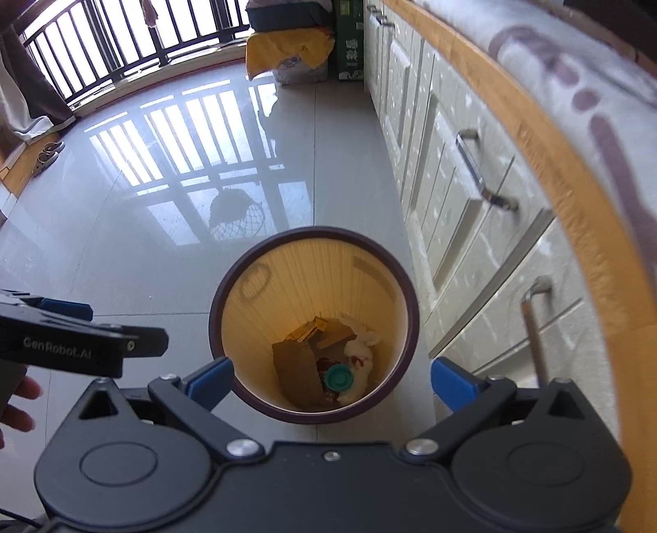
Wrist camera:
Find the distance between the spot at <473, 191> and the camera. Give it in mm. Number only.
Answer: 285
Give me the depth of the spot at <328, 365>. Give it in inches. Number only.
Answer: 21.4
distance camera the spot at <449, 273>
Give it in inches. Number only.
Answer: 14.9
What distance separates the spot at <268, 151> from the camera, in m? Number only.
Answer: 0.891
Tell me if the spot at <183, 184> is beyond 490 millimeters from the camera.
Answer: yep
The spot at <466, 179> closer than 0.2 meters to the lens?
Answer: nope
